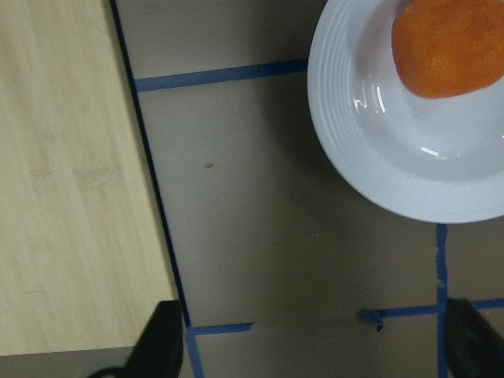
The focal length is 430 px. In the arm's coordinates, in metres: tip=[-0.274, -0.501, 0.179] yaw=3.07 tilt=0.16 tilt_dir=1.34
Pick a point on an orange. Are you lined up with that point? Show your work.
Orange: pixel (454, 39)
Where the gripper would land: (297, 159)
Gap right in the image ≈ 0.092 m
Gap up in the image ≈ 0.093 m
Image right, in the arm's axes = (cos(yaw), sin(yaw)) = (cos(3.07), sin(3.07)) = (-0.997, 0.072)
Image up, in the arm's axes = (-sin(yaw), cos(yaw)) = (-0.072, -0.997)
Move = gap right · image right + gap up · image up = 0.092 · (-0.997, 0.072) + 0.093 · (-0.072, -0.997) = (-0.098, -0.086) m
Target = tip + move = (-0.274, -0.501) + (-0.098, -0.086) = (-0.372, -0.587) m
Length of the move = √((-0.098)² + (-0.086)²) = 0.130 m
Lined up (within 0.02 m)? 0.130 ≥ 0.02, so no
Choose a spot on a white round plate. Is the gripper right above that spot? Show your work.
White round plate: pixel (474, 156)
Where the gripper would land: (297, 159)
Gap right in the image ≈ 0.138 m
Gap up in the image ≈ 0.003 m
Image right, in the arm's axes = (cos(yaw), sin(yaw)) = (cos(3.07), sin(3.07)) = (-0.997, 0.072)
Image up, in the arm's axes = (-sin(yaw), cos(yaw)) = (-0.072, -0.997)
Move = gap right · image right + gap up · image up = 0.138 · (-0.997, 0.072) + 0.003 · (-0.072, -0.997) = (-0.138, 0.007) m
Target = tip + move = (-0.274, -0.501) + (-0.138, 0.007) = (-0.412, -0.494) m
Length of the move = √((-0.138)² + 0.007²) = 0.138 m
Lined up (within 0.02 m)? 0.138 ≥ 0.02, so no
